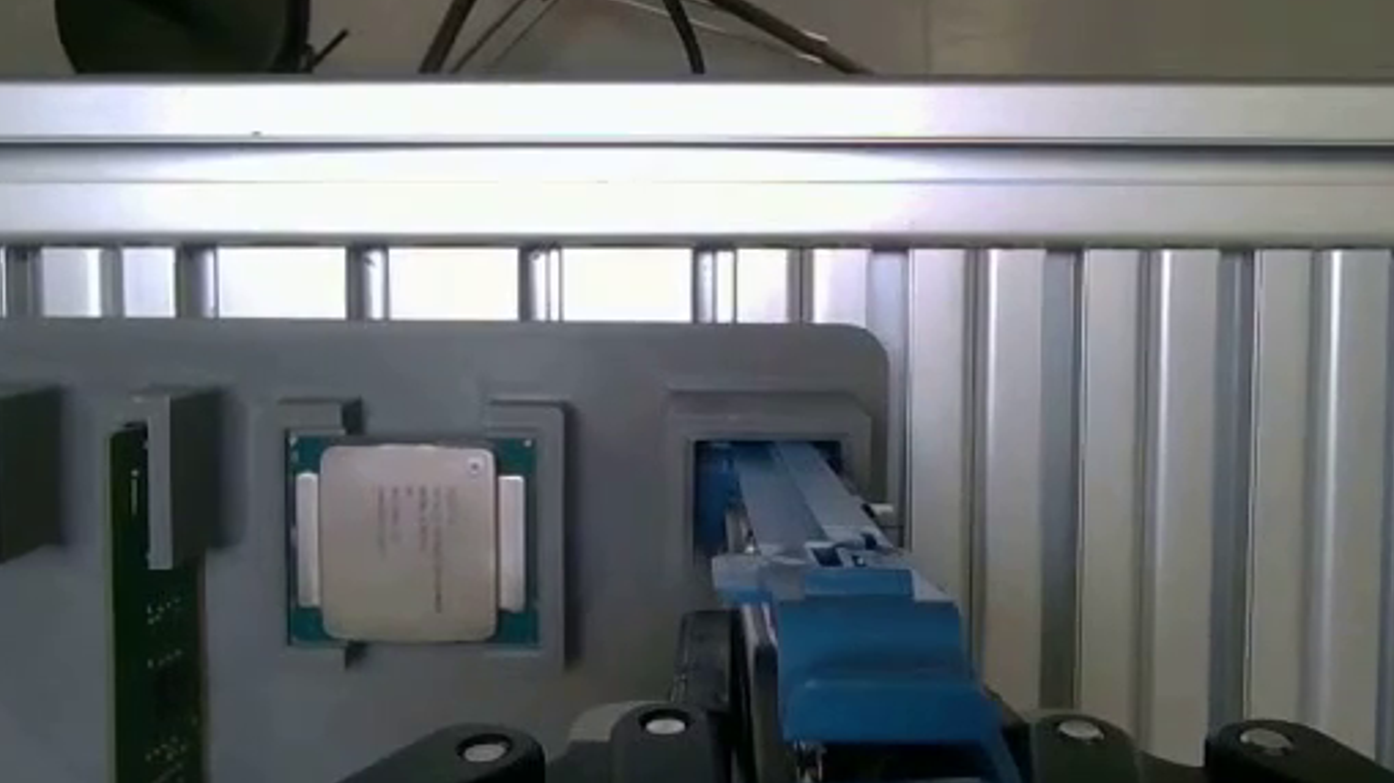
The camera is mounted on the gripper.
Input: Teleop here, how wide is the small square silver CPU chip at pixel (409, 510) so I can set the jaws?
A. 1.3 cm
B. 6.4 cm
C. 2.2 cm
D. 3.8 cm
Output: D. 3.8 cm
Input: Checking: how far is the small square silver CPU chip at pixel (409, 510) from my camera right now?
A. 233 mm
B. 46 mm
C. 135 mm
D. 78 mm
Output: A. 233 mm
